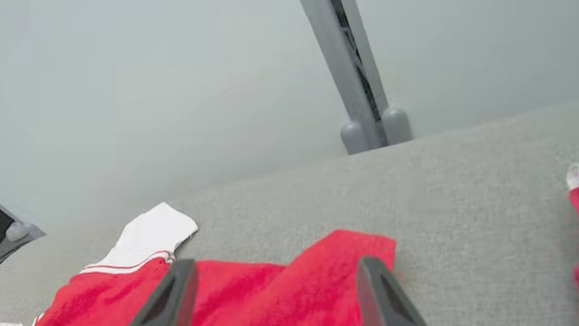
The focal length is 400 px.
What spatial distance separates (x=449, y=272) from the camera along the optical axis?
0.256m

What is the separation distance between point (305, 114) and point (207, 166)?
0.772ft

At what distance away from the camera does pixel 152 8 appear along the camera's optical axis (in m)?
0.592

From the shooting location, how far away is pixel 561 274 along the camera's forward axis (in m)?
0.226

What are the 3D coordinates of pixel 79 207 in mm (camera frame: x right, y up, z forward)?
(-523, -110, 957)

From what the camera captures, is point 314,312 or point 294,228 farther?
point 294,228

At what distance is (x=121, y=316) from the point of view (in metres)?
0.340

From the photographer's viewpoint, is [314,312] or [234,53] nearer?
[314,312]

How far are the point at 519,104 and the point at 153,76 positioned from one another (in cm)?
57.1

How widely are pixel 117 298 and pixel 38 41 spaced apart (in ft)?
1.643

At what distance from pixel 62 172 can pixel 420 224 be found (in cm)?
83.7

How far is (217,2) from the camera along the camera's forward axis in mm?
576

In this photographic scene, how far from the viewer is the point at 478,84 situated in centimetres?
60.1

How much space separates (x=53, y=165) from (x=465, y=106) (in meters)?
0.830

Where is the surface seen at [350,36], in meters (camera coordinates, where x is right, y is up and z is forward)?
(0.086, 0.180, 0.595)

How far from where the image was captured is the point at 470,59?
1.899 ft

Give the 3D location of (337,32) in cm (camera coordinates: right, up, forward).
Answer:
(6.7, 18.3, 58.5)

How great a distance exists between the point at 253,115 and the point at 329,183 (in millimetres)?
333

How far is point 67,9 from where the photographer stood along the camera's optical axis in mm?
606

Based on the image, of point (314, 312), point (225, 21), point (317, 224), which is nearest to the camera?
point (314, 312)

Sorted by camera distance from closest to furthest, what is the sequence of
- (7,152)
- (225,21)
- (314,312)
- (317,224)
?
(314,312) → (317,224) → (225,21) → (7,152)

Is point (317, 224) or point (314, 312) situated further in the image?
point (317, 224)

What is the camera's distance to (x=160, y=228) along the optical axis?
448mm
